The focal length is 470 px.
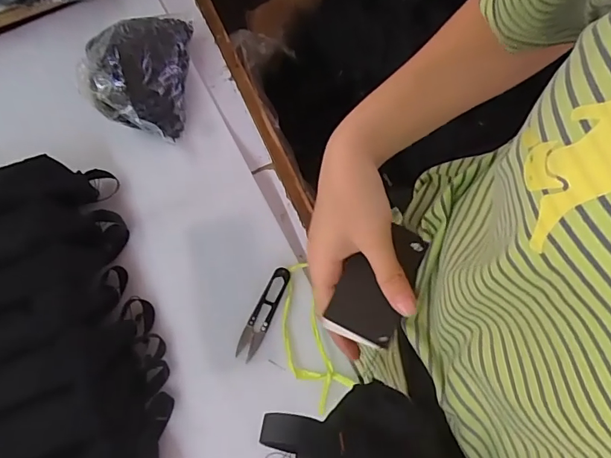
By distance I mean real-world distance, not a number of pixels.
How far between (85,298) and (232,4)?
1262 millimetres

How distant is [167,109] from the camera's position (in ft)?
1.829

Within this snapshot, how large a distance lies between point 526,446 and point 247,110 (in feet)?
1.556

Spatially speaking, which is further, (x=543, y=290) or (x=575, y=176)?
(x=543, y=290)

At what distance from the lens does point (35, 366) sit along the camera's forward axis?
41.4 cm

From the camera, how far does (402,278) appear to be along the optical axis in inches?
12.54

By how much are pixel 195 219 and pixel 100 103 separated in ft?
0.537

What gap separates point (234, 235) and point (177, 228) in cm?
6.7

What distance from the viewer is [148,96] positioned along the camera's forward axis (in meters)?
0.540

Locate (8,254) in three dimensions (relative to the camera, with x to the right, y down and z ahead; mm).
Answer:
(-288, 24, 458)

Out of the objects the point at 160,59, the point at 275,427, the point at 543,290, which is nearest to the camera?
the point at 543,290

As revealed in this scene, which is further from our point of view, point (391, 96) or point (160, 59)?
point (160, 59)

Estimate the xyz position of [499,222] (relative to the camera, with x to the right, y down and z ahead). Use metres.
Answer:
(0.100, -0.003, 0.246)

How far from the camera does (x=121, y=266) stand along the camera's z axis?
20.73 inches

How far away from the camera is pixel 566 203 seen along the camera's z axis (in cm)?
18.3

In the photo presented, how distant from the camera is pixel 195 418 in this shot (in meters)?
0.484

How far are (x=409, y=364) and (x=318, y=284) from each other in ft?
0.296

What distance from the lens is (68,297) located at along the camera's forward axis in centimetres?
44.4

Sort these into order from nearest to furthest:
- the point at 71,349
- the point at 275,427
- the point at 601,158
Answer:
the point at 601,158
the point at 275,427
the point at 71,349

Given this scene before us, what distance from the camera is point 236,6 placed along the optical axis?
148.7 cm

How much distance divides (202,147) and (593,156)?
0.470 meters

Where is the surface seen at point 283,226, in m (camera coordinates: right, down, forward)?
(-0.026, -0.002, 0.547)

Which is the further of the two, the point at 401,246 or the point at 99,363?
the point at 99,363
